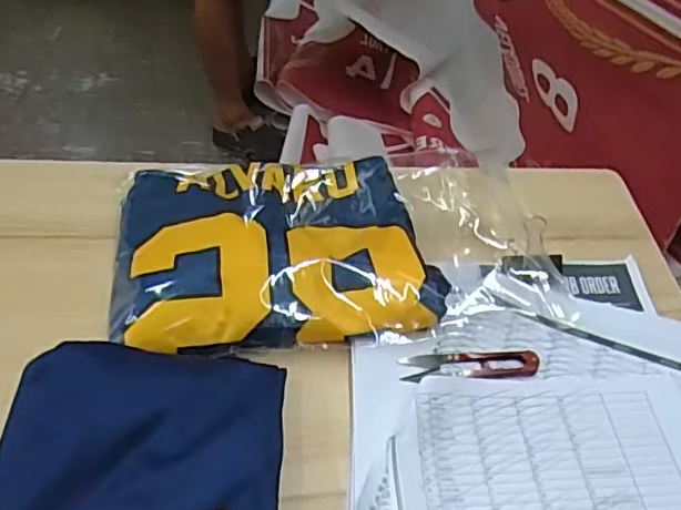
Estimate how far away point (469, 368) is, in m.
0.471
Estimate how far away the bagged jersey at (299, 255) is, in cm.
53.0
